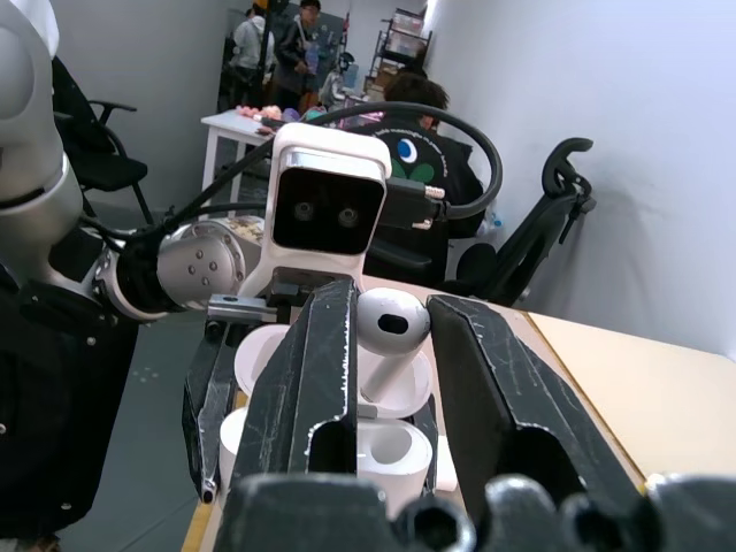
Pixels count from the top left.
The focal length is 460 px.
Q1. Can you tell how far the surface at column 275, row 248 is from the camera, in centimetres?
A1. 18.0 centimetres

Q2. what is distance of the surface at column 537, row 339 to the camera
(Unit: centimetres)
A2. 66.9 centimetres

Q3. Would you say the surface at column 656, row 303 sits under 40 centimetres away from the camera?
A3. no

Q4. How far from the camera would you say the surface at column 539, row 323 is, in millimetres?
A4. 725 millimetres

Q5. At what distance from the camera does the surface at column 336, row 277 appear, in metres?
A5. 0.188 metres

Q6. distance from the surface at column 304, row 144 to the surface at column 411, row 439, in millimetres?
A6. 104 millimetres

